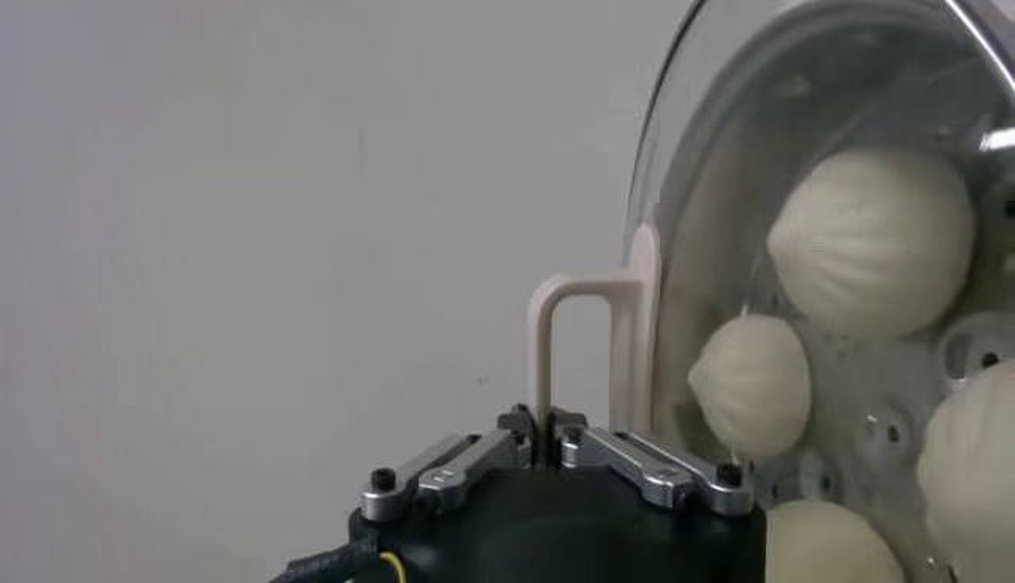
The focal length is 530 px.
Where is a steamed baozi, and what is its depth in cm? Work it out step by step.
Position in the image: (749, 379)
Edges: (726, 325), (785, 449)
Apparent span = √((785 - 726)² + (449 - 325)²) = 137 px
True span ≈ 7.4 cm
Distance = focal length · true span / apparent span = 530 · 7.4 / 137 = 28.6 cm
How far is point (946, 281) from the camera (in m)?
0.20
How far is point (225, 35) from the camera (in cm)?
50.7
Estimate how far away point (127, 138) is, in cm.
51.1
